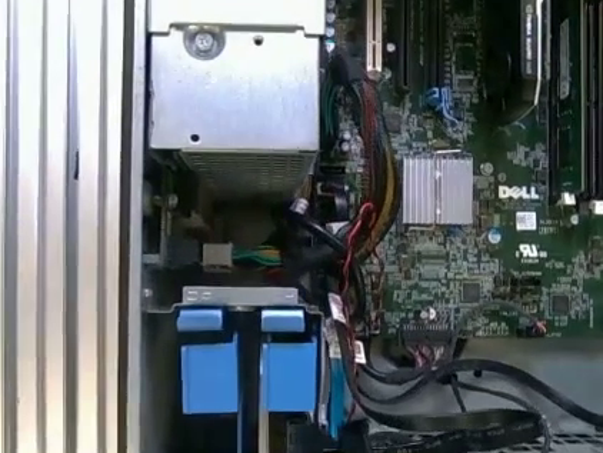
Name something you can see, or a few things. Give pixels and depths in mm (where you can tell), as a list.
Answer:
- thin blue disk wire (333, 402)
- green motherboard (540, 180): 372 mm
- flat black wire (455, 439)
- grey power-supply box (233, 95): 212 mm

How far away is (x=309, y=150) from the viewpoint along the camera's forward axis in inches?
8.39

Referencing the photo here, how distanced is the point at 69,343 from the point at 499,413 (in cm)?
28.0

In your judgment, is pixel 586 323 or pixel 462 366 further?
pixel 586 323

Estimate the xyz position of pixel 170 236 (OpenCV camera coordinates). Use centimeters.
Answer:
(-5.4, 0.4, 23.4)

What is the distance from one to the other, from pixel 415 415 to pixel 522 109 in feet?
0.651

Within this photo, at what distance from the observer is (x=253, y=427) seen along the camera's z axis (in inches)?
9.12

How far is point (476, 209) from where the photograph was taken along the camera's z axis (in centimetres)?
36.8

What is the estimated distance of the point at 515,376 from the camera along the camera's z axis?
14.53 inches

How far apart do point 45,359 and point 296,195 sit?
190 mm

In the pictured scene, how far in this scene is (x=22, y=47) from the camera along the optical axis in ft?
1.203

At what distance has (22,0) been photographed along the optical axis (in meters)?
0.370

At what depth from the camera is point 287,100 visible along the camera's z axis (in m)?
0.214

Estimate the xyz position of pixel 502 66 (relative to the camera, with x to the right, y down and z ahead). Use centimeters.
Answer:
(11.4, -9.1, 33.3)

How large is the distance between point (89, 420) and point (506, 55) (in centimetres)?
33.0

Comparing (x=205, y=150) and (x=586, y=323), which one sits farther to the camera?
(x=586, y=323)

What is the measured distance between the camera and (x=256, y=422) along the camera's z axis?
0.751 feet

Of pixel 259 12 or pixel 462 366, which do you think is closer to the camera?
pixel 259 12
